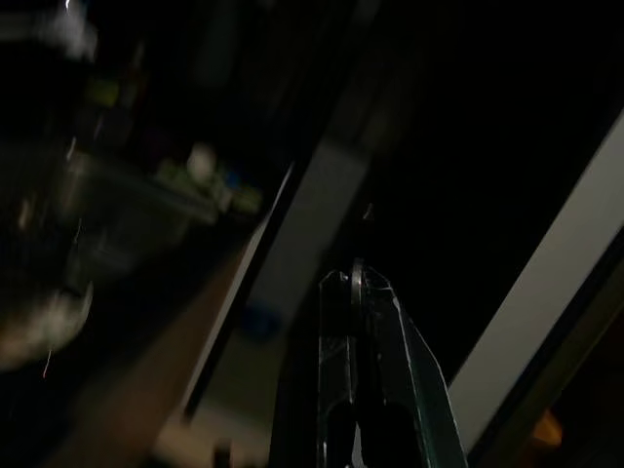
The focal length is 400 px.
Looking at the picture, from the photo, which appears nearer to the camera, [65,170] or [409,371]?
[409,371]

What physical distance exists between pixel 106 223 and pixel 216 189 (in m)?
0.29

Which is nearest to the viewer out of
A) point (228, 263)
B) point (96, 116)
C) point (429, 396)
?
point (429, 396)

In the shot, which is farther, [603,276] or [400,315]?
[603,276]

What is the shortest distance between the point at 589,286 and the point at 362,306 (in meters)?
1.11

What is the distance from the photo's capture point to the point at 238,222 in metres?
0.96

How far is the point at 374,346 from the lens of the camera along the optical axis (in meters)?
0.07

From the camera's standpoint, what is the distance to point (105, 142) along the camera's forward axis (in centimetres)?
101.3

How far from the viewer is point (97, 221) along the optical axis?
858 millimetres

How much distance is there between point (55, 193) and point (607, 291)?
4.231 feet

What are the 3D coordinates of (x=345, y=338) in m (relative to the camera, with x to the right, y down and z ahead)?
(0.007, 0.022, 0.080)

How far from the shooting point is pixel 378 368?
0.07m

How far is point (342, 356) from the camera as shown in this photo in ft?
0.25

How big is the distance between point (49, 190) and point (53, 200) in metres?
0.02

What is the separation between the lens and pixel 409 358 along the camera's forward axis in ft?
0.24

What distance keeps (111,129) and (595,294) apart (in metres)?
1.29

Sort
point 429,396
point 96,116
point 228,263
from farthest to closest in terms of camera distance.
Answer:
point 96,116 → point 228,263 → point 429,396

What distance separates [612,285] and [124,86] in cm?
134.9

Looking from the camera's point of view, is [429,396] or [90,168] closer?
[429,396]

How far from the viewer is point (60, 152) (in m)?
0.90

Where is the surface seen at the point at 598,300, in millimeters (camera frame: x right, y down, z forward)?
(701, 172, 944)

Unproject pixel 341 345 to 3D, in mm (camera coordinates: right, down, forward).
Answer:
(6, 23, 78)

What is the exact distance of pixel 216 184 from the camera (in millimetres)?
1067
